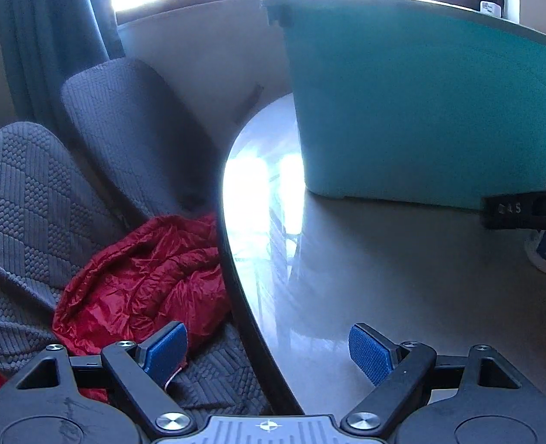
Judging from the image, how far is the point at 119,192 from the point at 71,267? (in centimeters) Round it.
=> Straight line: 18 cm.
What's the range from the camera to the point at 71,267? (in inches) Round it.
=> I'd estimate 20 in.
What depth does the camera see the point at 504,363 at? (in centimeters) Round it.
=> It's roughly 7 cm from the lens.
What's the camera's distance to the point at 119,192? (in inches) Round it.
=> Roughly 24 in from the viewpoint.
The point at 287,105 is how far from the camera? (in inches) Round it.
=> Roughly 22 in from the viewpoint.
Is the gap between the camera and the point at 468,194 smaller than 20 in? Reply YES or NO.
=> YES.
